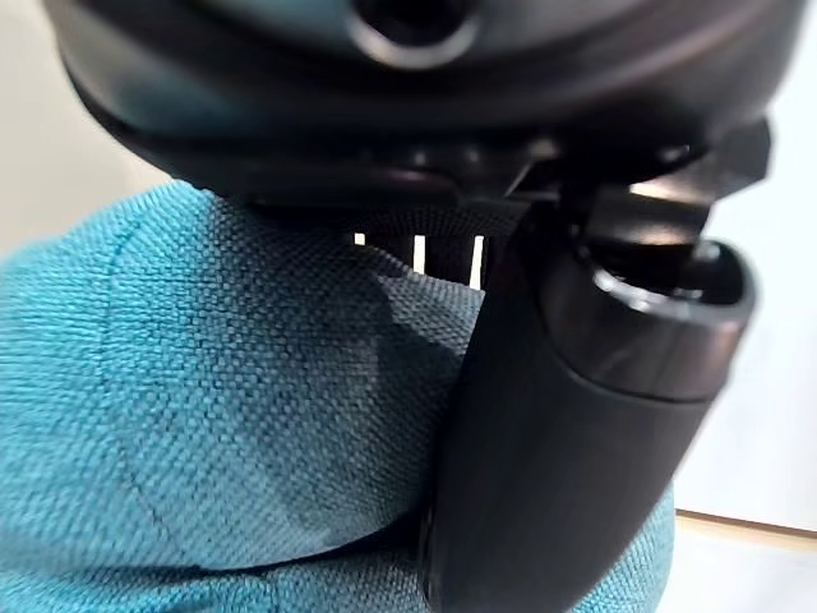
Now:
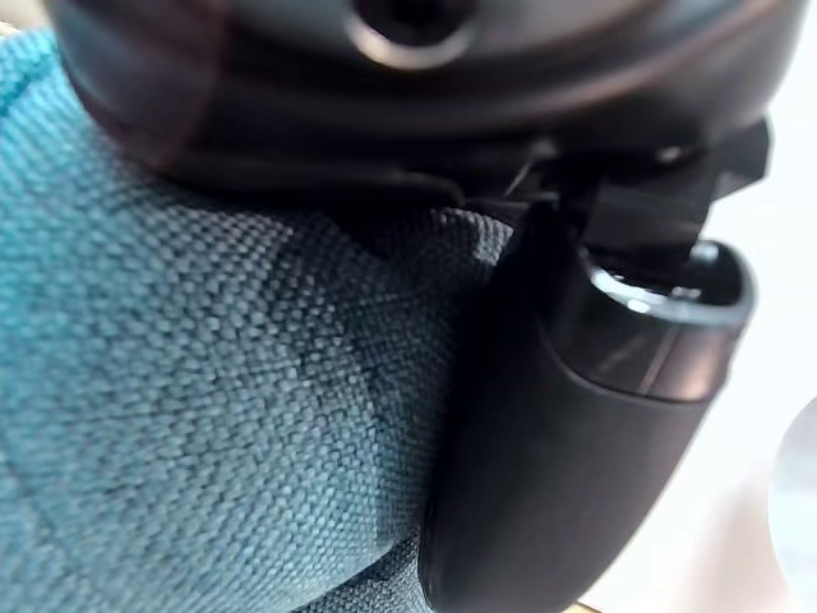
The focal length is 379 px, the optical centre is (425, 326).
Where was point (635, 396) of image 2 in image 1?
on the gripper
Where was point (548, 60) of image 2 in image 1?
on the gripper
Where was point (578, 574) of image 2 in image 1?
on the gripper
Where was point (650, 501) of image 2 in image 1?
on the gripper
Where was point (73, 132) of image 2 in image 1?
out of view
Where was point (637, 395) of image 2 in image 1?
on the gripper
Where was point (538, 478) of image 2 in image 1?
on the gripper
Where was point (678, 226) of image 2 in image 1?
on the gripper
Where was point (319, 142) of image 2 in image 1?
on the gripper
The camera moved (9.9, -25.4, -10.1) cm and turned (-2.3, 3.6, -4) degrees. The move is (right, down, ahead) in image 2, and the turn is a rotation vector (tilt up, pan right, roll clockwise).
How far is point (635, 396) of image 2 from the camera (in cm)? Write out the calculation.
Same point in image 1: it moves with the camera, so can't triangulate
Depth by eye ≈ 5.3 cm
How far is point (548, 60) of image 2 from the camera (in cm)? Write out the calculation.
Same point in image 1: it moves with the camera, so can't triangulate
Depth by eye ≈ 4.0 cm
